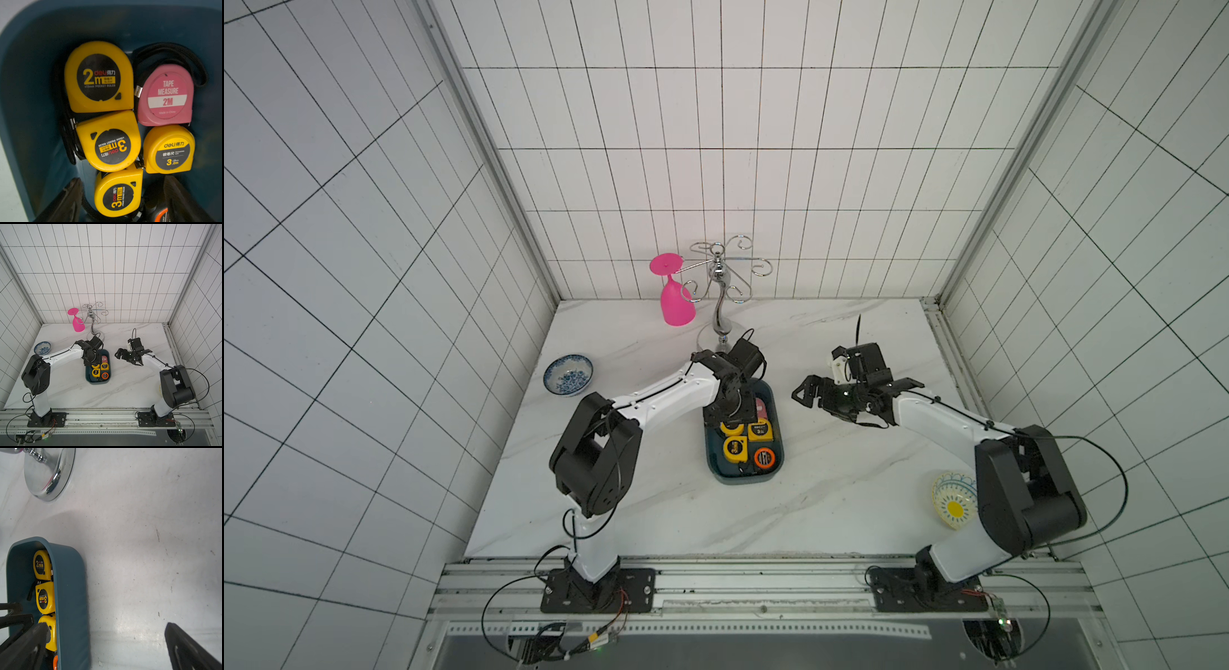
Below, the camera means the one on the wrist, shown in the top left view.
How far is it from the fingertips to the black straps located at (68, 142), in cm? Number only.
5.7
